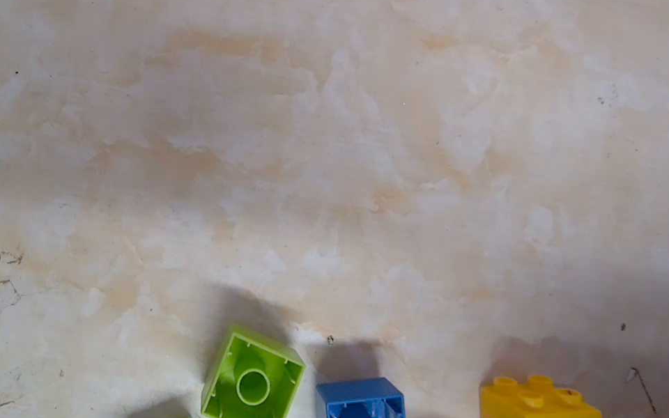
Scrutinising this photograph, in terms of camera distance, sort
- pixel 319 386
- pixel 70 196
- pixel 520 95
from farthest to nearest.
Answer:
pixel 520 95, pixel 319 386, pixel 70 196

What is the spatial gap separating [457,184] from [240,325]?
11.6 centimetres

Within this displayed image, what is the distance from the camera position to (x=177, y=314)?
19.5cm

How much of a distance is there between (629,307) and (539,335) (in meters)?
0.05

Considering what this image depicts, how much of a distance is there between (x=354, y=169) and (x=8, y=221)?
15.2cm

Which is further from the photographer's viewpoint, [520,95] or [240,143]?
[520,95]

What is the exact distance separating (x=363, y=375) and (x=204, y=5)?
0.17 meters

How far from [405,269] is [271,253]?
61 millimetres

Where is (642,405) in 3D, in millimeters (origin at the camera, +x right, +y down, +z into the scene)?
(138, 85, 255)

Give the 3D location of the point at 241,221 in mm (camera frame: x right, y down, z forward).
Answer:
(-42, 5, 203)

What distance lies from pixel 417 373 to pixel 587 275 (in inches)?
3.63

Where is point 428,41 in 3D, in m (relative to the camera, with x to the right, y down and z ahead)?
(0.041, -0.073, 0.228)

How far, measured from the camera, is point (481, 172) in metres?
0.23

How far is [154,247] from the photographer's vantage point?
0.19 metres

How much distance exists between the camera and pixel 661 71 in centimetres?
26.1

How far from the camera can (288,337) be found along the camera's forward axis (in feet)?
0.68

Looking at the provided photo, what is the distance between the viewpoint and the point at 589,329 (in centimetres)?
24.8

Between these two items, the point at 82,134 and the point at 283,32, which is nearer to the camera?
the point at 82,134

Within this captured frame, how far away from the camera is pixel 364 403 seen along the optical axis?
208 mm

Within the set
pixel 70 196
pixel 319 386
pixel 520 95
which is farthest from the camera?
pixel 520 95

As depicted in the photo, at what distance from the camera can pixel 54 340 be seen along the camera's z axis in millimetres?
180

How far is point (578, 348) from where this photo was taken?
0.25 meters

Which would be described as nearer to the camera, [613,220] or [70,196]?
[70,196]
